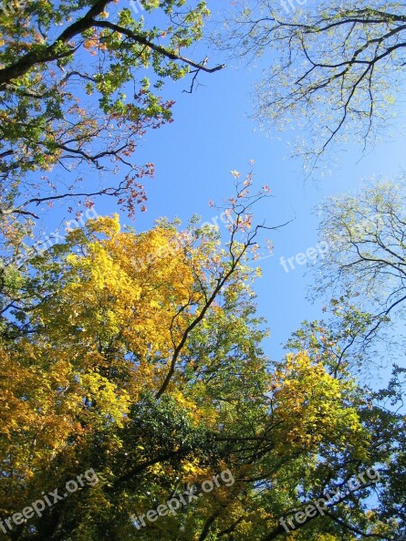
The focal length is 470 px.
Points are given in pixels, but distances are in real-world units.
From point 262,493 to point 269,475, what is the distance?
2315 mm

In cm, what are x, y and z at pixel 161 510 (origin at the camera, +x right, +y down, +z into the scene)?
(-89, 520, 1028)

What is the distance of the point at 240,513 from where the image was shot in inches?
424

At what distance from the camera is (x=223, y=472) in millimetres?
9738

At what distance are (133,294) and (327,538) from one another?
273 inches

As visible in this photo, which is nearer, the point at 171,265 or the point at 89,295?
the point at 89,295

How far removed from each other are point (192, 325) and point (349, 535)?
595 cm

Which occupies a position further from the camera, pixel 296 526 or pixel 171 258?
pixel 171 258

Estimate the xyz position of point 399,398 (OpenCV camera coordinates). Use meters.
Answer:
(4.45, 2.90, 10.77)

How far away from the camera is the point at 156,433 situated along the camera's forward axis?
9.60m

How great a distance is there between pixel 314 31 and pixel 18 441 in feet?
28.3

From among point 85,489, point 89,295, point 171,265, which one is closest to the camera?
point 85,489

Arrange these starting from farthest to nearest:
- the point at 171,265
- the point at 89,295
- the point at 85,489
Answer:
the point at 171,265 → the point at 89,295 → the point at 85,489

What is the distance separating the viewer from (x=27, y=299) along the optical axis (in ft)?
40.1

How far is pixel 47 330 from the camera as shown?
10.7 metres

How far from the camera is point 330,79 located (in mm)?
7376

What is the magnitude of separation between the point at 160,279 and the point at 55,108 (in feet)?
20.1

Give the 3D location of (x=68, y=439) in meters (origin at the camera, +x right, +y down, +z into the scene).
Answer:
(-2.70, 3.40, 9.55)

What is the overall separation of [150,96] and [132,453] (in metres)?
6.99

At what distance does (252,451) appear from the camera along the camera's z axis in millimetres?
11207

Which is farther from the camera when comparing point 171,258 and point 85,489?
point 171,258

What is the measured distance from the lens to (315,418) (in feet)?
30.5

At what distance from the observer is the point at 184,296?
13405 mm
